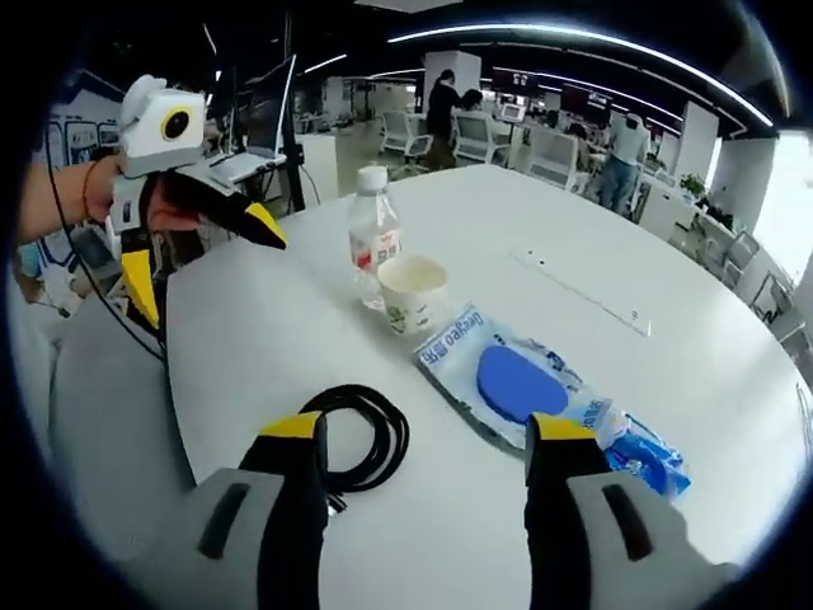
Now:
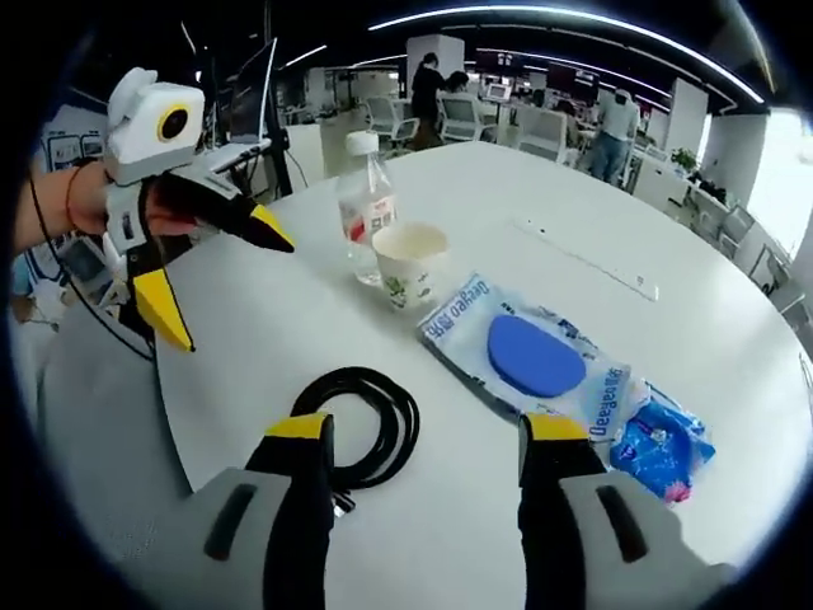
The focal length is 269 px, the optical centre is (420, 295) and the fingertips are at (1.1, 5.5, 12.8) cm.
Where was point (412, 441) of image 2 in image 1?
[402, 453]
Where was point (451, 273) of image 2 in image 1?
[449, 304]
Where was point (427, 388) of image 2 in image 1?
[418, 410]
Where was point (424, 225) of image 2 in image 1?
[426, 259]
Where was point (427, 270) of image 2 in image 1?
[426, 302]
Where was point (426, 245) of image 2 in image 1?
[426, 279]
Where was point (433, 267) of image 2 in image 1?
[432, 298]
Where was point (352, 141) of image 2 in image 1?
[363, 177]
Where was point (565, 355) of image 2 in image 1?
[550, 386]
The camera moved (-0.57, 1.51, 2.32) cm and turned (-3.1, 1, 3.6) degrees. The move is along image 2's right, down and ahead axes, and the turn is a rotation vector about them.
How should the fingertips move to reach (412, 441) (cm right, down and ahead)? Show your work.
Same point in image 1: (402, 453)
Lens distortion: too large to triangulate
Estimated depth ≈ 18.3 cm
Right of the camera ≈ -0.6 cm
Down from the camera ≈ 11.1 cm
From the fingertips = (right, down, depth) - fingertips = (-0.6, 11.1, 18.3) - (1.1, 5.5, 12.8) = (-1.7, 5.6, 5.5) cm
Is that point where the fingertips would close? no
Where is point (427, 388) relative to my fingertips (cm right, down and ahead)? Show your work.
Same point in image 1: (418, 410)
Lens distortion: small
With the camera's turn undone = (418, 410) rotated by (3.1, -1, -3.6) degrees = (420, 393)
Shift in x = 420 - 427 = -7 px, too small to triangulate
Estimated depth ≈ 22.6 cm
Right of the camera ≈ 0.6 cm
Down from the camera ≈ 8.1 cm
From the fingertips = (right, down, depth) - fingertips = (0.6, 8.1, 22.6) - (1.1, 5.5, 12.8) = (-0.5, 2.6, 9.8) cm
Is that point where the fingertips would close? no
